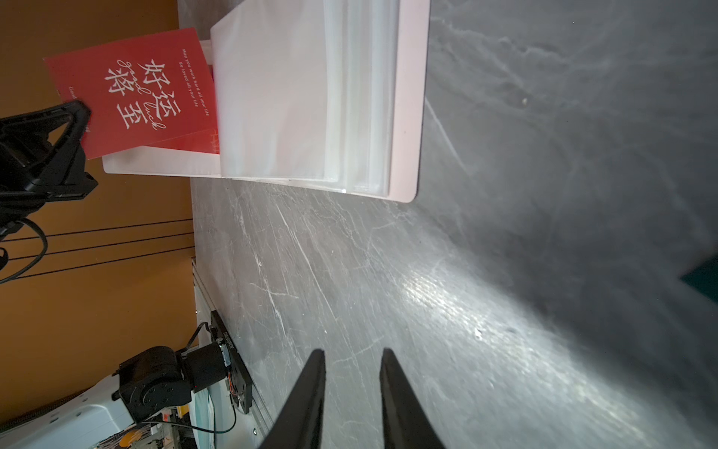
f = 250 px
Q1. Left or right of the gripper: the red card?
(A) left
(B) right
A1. A

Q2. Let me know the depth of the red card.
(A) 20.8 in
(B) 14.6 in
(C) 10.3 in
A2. C

